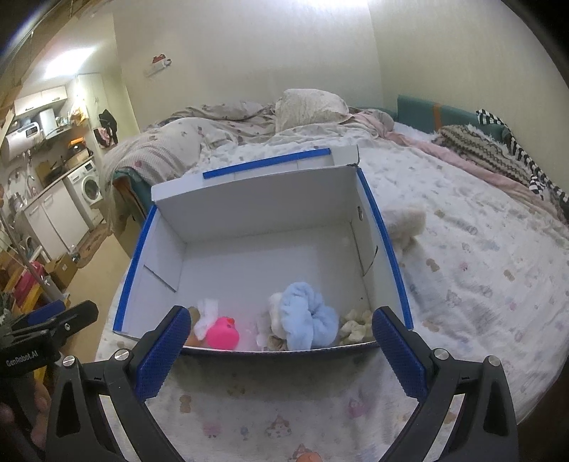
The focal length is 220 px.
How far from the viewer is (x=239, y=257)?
0.38 metres

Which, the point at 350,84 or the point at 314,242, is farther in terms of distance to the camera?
the point at 350,84

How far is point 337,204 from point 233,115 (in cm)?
140.8

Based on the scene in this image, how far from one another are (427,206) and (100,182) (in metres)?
1.20

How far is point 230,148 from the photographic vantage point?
1.07m

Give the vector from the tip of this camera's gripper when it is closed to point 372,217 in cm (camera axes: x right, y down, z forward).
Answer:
(10.4, -7.1, 11.2)

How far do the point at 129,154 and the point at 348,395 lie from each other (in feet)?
2.65

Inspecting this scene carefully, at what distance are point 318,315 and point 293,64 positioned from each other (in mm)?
1782

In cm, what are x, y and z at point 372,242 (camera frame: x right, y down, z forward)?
(11.9, -0.5, 27.7)

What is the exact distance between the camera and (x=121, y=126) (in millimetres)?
2371

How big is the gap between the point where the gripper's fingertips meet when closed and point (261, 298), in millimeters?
203

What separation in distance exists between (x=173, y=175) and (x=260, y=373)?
0.68 meters

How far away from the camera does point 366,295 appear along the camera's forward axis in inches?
11.75

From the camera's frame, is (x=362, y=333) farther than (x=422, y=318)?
No

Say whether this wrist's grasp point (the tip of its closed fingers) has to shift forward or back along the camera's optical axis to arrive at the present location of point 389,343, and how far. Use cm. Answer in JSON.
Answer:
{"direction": "back", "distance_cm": 4.4}

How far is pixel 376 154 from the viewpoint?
0.76m

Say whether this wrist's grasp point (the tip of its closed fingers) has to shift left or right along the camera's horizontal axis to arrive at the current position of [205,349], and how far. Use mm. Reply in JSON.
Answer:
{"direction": "left", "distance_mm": 75}

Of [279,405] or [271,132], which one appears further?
[271,132]

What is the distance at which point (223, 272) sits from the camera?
366 mm

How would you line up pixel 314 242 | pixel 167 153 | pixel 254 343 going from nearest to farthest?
1. pixel 254 343
2. pixel 314 242
3. pixel 167 153

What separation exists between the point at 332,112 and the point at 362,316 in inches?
43.59

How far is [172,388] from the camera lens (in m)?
0.24

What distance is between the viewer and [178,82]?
1204 millimetres

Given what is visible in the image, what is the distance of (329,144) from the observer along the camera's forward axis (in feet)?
2.77

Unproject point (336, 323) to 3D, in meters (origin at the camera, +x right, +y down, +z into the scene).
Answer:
(0.069, 0.100, 0.264)

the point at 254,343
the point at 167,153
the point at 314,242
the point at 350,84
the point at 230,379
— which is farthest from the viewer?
the point at 350,84

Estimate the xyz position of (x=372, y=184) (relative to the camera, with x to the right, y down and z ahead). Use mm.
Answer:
(255, -177, 569)
